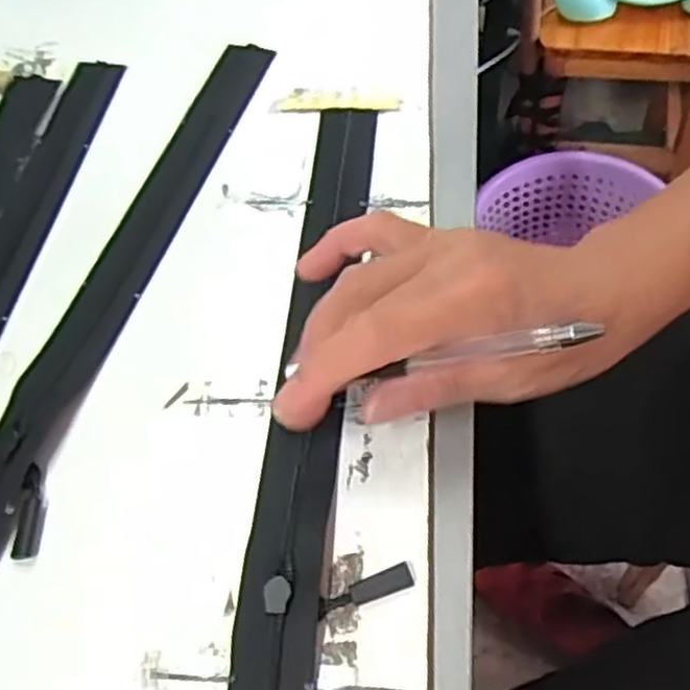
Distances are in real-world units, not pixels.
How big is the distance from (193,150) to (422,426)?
0.207 metres

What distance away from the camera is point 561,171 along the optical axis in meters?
1.018

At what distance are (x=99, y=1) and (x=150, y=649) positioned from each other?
1.556ft

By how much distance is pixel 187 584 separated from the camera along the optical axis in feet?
0.977

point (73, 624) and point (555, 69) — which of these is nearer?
point (73, 624)

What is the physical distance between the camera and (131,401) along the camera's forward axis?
34.2cm

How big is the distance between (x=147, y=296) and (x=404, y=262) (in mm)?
133

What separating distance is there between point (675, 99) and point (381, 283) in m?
0.988

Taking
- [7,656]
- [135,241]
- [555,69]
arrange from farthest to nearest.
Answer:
1. [555,69]
2. [135,241]
3. [7,656]

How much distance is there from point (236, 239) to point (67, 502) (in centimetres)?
14.9

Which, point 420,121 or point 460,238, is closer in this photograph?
point 460,238

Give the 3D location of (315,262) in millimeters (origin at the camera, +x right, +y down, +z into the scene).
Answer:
(-12, -35, 342)

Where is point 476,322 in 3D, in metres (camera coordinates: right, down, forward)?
(0.048, -0.008, 0.278)

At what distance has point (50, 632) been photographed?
0.293 meters

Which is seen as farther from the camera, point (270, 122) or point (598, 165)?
point (598, 165)

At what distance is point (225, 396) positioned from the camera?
341mm

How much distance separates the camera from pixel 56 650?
0.289 m

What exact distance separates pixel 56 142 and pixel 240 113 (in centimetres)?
10.1

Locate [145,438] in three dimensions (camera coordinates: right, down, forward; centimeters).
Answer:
(-8.5, 4.1, 33.4)

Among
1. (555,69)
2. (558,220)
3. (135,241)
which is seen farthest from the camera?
(558,220)

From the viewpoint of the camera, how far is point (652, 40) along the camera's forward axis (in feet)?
2.909

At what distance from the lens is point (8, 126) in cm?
45.5

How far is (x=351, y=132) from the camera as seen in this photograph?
16.63 inches
